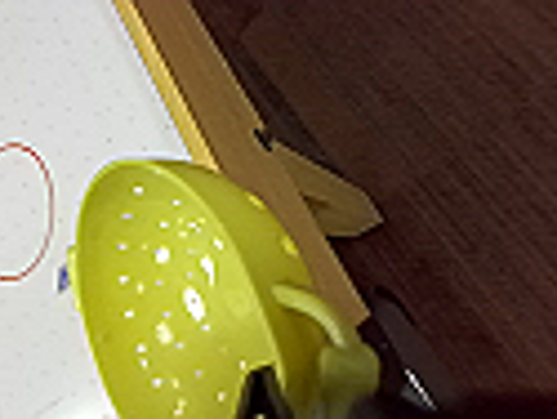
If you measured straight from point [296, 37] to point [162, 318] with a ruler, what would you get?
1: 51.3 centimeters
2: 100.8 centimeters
2
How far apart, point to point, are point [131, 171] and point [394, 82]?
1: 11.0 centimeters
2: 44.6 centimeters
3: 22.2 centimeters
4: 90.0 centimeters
4
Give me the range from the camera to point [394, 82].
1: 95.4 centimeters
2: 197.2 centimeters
1
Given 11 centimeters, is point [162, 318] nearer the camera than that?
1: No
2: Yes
1
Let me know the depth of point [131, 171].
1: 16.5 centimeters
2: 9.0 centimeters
1
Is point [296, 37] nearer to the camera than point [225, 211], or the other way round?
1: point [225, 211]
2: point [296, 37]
1
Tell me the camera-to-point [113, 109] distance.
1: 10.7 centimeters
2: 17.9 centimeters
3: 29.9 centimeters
3
